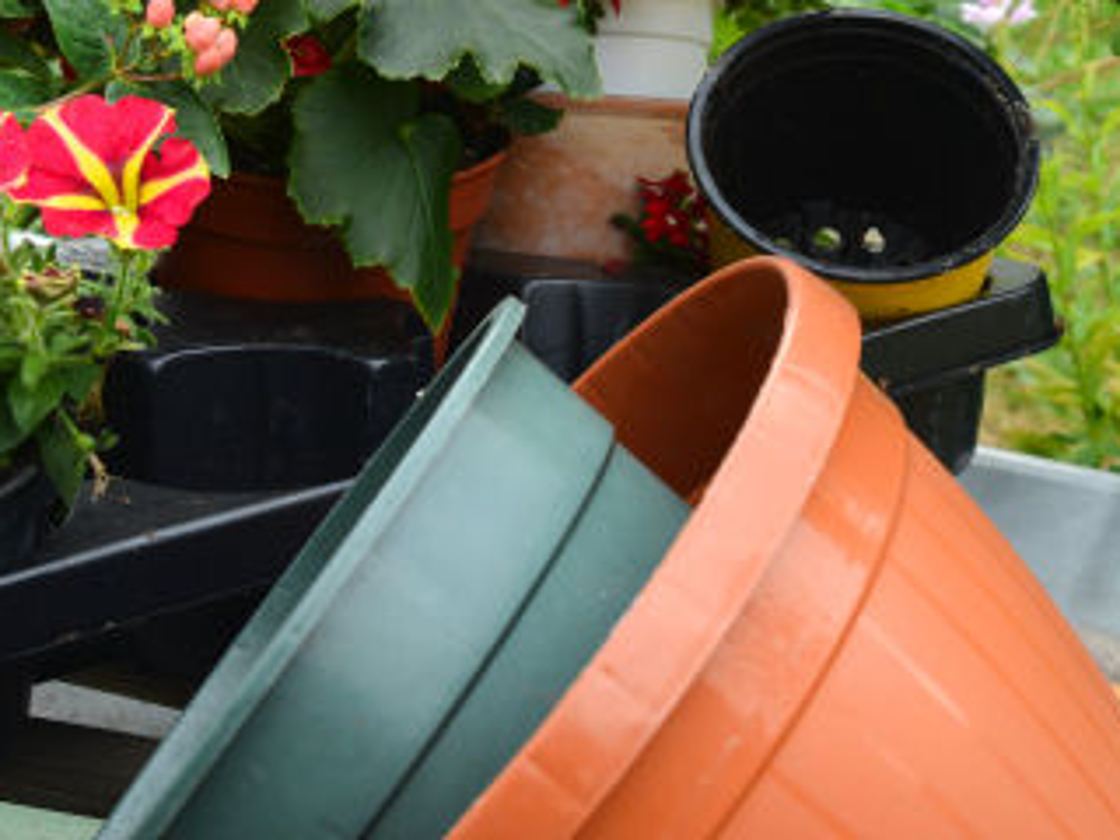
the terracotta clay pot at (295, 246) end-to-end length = 11.0 cm
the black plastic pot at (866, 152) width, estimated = 12.6 cm
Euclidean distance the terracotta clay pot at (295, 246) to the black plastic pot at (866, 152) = 21.5 cm
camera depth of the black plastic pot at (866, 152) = 121.7 cm
